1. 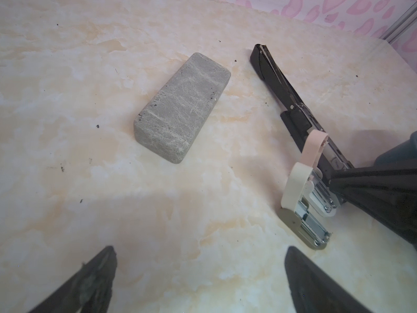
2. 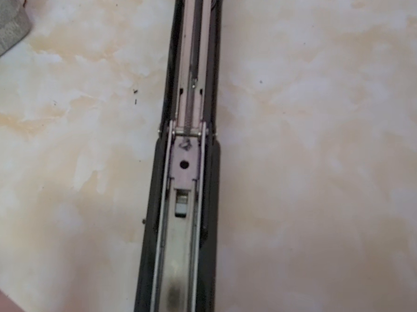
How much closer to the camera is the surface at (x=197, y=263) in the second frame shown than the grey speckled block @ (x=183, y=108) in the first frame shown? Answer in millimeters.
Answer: 84 mm
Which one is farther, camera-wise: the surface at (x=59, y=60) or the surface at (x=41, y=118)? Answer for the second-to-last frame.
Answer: the surface at (x=59, y=60)
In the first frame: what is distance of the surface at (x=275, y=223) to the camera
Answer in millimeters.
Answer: 217 mm
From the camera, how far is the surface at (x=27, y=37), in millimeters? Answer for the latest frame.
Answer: 182 mm
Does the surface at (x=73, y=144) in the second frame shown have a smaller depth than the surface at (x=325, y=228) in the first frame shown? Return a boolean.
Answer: true
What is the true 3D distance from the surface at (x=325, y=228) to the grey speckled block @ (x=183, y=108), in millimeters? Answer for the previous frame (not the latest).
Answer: 232 mm
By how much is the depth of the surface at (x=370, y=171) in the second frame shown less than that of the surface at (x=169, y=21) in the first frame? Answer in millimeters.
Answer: 180 mm
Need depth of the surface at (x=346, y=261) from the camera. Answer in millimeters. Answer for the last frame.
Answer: 149 mm
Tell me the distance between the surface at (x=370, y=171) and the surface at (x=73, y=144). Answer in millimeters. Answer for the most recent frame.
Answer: 146 mm
